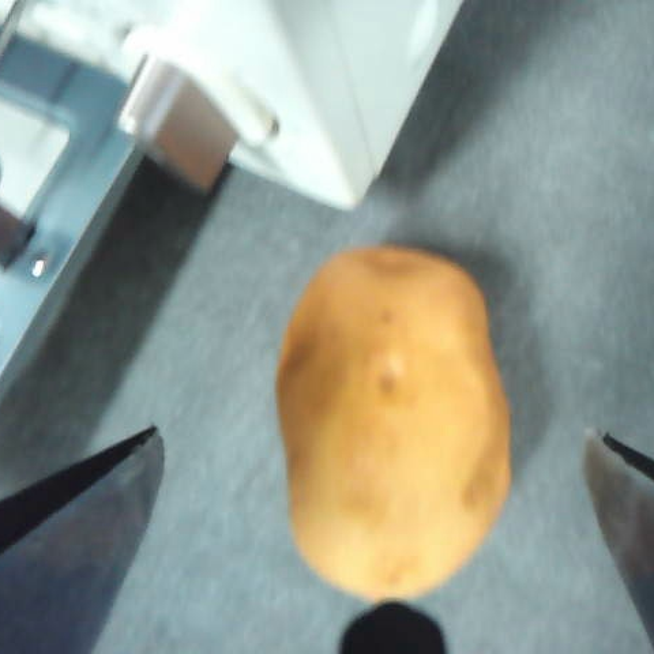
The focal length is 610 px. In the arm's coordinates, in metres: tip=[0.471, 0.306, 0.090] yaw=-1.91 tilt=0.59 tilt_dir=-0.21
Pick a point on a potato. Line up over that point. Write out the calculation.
Potato: at (394, 417)
Spot straight below the gripper: (388, 444)
Offset right in the picture ≈ 0.002 m
Offset up in the picture ≈ 0.006 m
Picture right, in the arm's axes = (cos(yaw), sin(yaw)) = (cos(-1.91), sin(-1.91)) = (-0.333, -0.943)
Picture up, in the arm's axes = (-sin(yaw), cos(yaw)) = (0.943, -0.333)
Move = offset right × picture right + offset up × picture up = 0.002 × (-0.333, -0.943) + 0.006 × (0.943, -0.333) = (0.005, -0.004) m
Target = tip + move = (0.471, 0.306) + (0.005, -0.004) = (0.476, 0.302) m
Length of the move = √(0.005² + (-0.004)²) = 0.006 m
Lined up before the move (within 0.02 m)? 0.006 < 0.02, so yes
